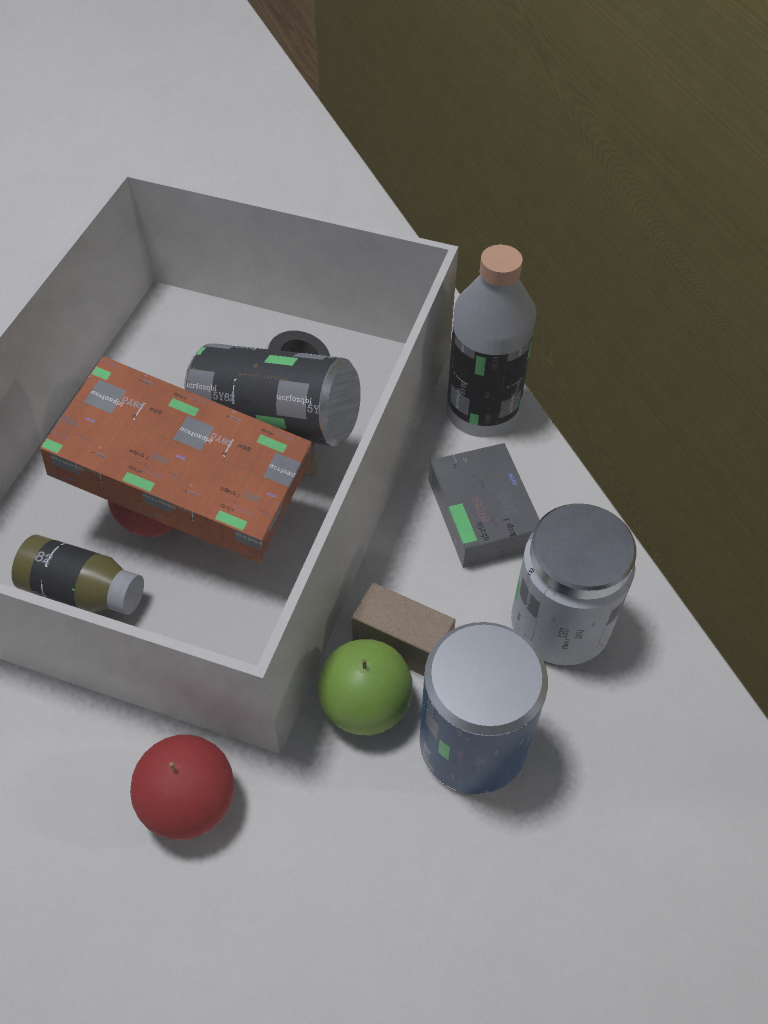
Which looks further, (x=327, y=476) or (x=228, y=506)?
(x=327, y=476)

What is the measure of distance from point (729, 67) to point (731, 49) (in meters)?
0.016

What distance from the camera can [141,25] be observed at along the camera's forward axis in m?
1.200

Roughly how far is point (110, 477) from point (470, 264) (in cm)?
103.1

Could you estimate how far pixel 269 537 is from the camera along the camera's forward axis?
0.698 m

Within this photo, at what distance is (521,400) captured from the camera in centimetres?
82.3

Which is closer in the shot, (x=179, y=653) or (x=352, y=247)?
(x=179, y=653)

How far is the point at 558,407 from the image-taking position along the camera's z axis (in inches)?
57.51

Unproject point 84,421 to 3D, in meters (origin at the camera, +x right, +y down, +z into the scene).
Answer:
(-0.212, -0.064, 0.691)

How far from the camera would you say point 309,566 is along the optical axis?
614mm

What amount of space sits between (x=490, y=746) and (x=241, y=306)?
0.510 meters

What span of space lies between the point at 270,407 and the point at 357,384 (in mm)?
72

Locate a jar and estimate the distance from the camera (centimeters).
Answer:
(573, 582), 62.0 centimeters

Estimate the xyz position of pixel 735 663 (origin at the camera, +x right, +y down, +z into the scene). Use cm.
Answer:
(44.8, 19.3, 124.6)

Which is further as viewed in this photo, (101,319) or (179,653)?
(101,319)

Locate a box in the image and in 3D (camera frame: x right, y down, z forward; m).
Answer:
(400, 625), at (0.011, 0.079, 0.680)

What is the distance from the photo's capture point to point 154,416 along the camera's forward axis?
70.3cm

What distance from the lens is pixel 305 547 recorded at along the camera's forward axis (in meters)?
0.761

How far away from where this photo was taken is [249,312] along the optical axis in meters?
0.909
